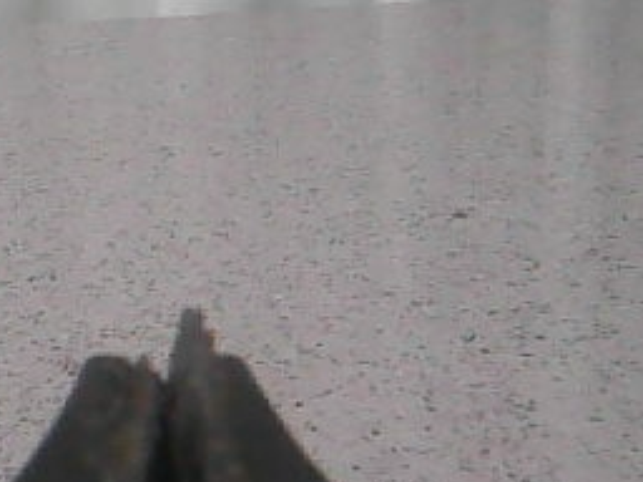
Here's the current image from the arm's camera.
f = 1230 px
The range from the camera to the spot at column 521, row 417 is 31.2 centimetres.
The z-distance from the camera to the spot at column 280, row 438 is 10.3 centimetres.
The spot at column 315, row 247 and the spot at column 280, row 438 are 30.7 centimetres apart.
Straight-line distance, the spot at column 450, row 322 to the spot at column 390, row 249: 5.4 centimetres.
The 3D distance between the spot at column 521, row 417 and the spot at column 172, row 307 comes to 11.2 centimetres.
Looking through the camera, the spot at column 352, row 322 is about 35.9 centimetres away.
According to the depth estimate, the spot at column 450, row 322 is 35.8 centimetres from the camera.
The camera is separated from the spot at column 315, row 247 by 41.0 centimetres.
